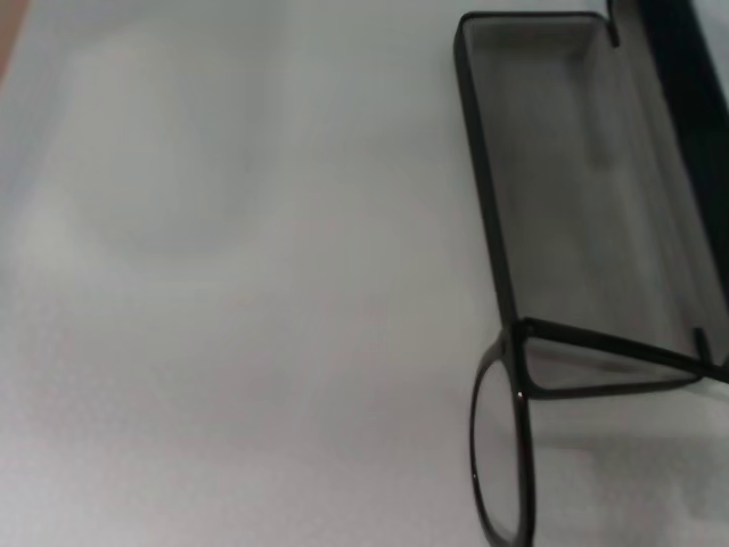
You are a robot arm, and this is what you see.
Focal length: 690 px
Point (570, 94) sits 366 mm from the camera.
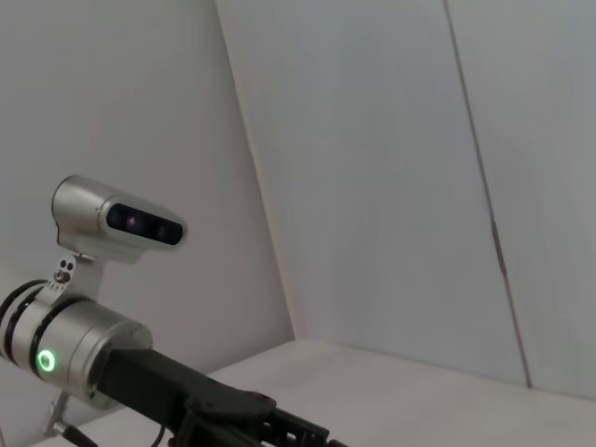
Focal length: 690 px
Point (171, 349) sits 765 mm from the camera.
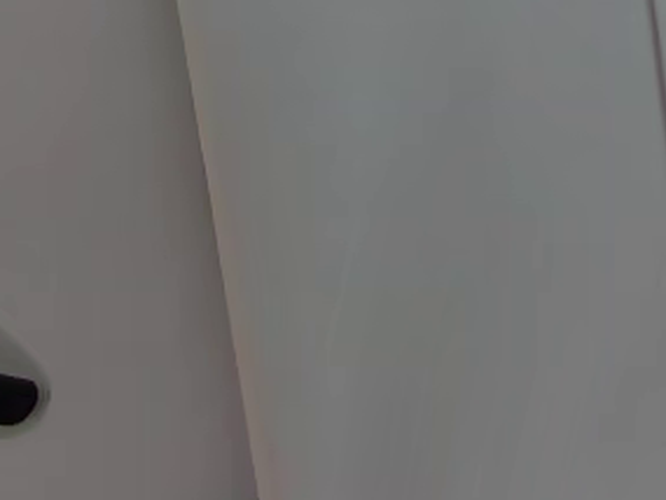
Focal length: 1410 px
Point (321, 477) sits 772 mm from the camera.
